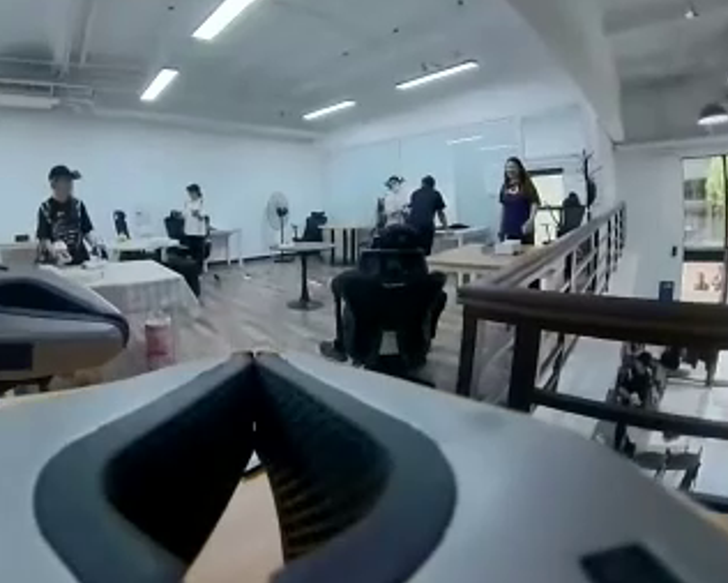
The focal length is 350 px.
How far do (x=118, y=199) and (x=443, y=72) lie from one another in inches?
202.40

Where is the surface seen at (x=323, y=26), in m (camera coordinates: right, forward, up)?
(-0.355, 3.787, 3.490)

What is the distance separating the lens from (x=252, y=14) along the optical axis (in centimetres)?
317.5

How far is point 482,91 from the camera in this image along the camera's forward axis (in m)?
4.950

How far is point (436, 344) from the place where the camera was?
10.499 ft

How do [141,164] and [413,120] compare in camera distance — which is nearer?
[141,164]

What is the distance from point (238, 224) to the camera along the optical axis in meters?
5.808

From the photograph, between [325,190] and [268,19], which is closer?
[268,19]

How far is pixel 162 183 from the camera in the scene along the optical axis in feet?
15.557

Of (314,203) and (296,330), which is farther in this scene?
(314,203)

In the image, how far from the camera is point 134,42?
311.0 centimetres

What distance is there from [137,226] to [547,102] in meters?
6.454

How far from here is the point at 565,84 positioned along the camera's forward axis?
4.345 metres

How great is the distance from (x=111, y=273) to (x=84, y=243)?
1.205ft

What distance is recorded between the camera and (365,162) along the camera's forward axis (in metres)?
6.157

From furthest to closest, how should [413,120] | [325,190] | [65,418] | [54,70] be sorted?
[325,190], [413,120], [54,70], [65,418]

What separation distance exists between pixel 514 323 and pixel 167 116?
576.6 centimetres

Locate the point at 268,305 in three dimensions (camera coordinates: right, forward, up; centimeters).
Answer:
(-112.7, 416.7, -19.4)

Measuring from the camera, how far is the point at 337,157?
6.334 meters

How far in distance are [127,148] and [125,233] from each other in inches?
56.18

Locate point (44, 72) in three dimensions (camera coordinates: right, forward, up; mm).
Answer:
(-4367, 2830, 2869)

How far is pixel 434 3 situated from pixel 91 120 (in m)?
5.343

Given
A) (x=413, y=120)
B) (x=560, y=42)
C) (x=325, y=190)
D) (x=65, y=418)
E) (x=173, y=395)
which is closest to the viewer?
(x=65, y=418)
